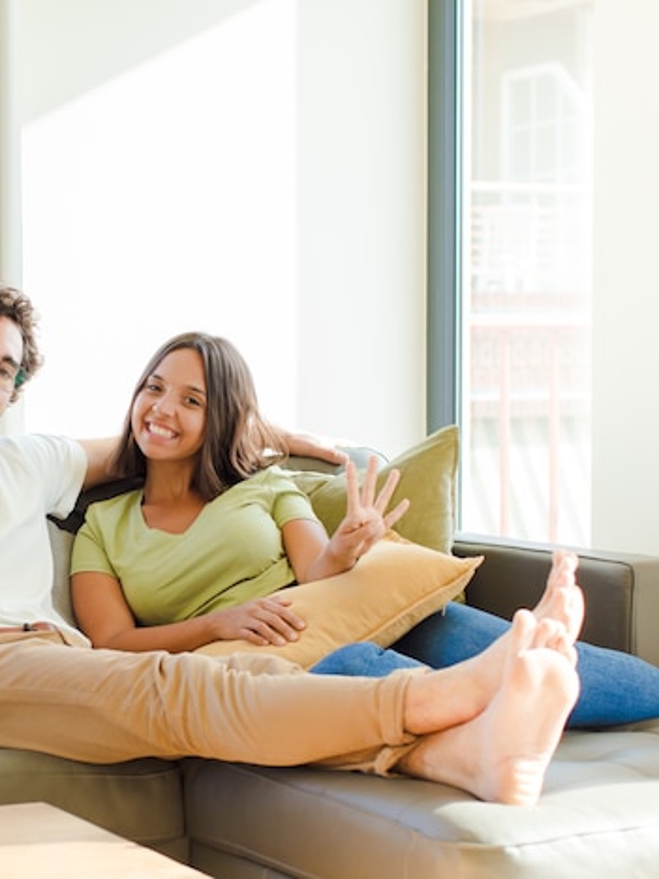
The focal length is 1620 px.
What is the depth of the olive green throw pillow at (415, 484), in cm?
297.9
